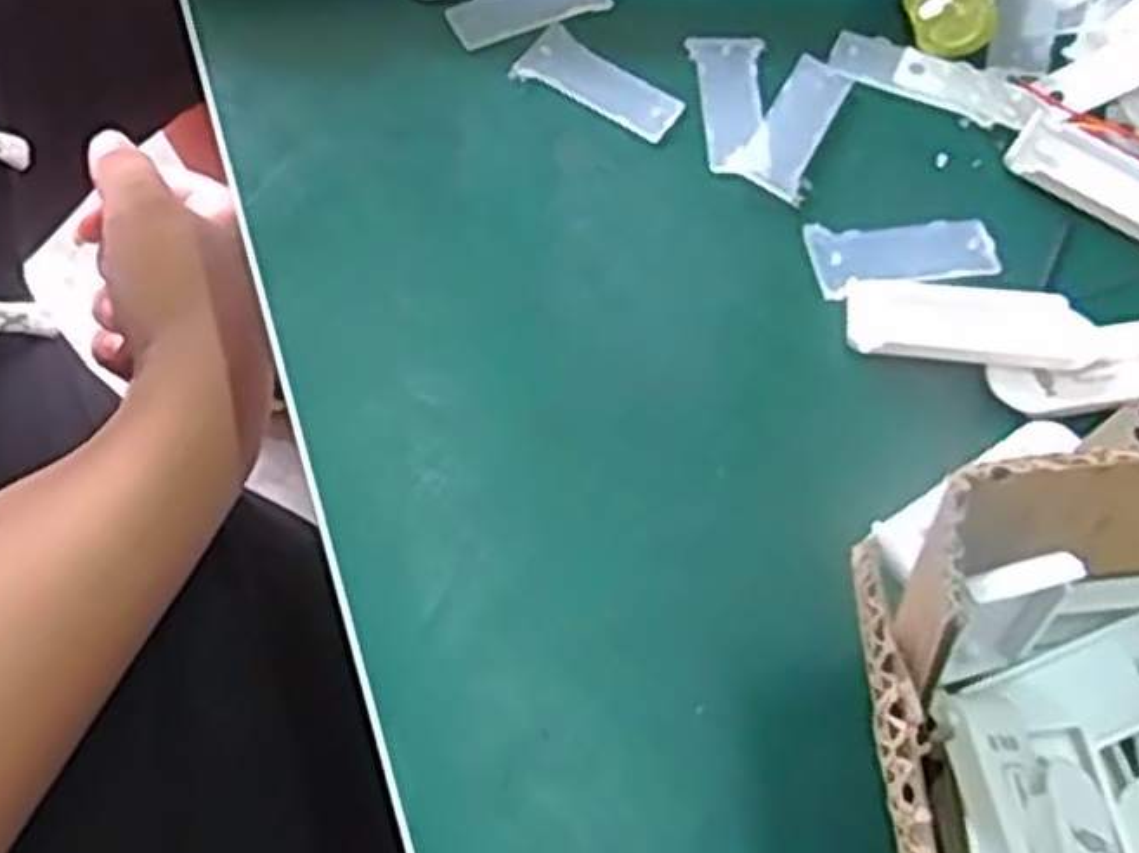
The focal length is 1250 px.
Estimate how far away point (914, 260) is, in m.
0.329
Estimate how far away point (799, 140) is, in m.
0.352
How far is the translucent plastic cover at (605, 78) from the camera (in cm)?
36.5
